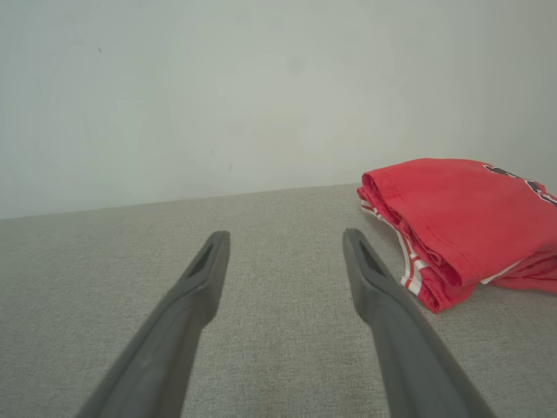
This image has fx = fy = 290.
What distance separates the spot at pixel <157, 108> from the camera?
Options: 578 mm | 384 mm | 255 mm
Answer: 578 mm
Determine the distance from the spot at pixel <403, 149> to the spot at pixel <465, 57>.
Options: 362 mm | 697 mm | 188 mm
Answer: 188 mm
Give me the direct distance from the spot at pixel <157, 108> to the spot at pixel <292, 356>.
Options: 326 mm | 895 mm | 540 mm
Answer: 540 mm
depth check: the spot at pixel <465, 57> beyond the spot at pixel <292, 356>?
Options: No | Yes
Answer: Yes
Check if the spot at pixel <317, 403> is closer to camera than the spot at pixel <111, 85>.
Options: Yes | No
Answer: Yes
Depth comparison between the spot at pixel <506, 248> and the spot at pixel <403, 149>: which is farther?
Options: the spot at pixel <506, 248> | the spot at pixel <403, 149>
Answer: the spot at pixel <403, 149>
